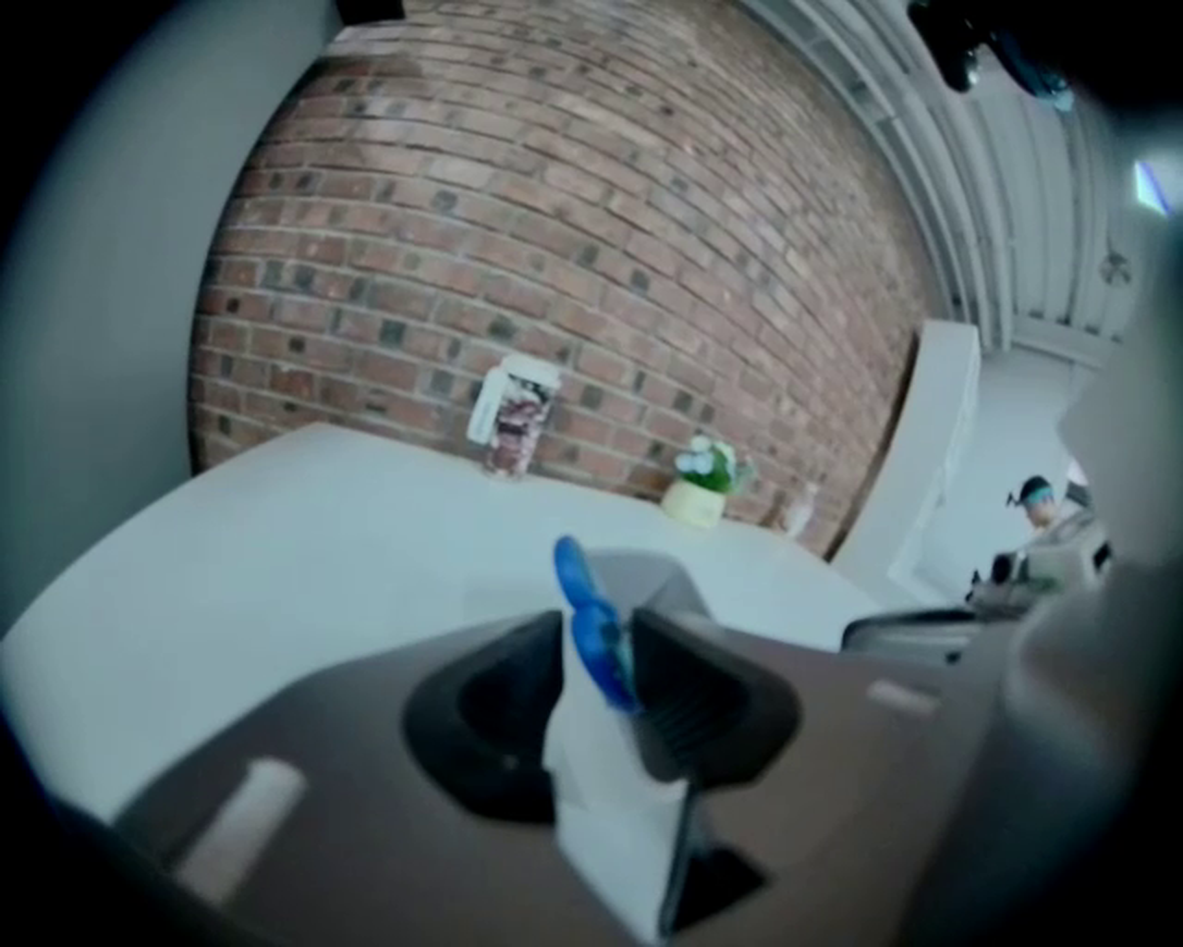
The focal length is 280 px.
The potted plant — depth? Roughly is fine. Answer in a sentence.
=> It's roughly 507 mm from the lens.
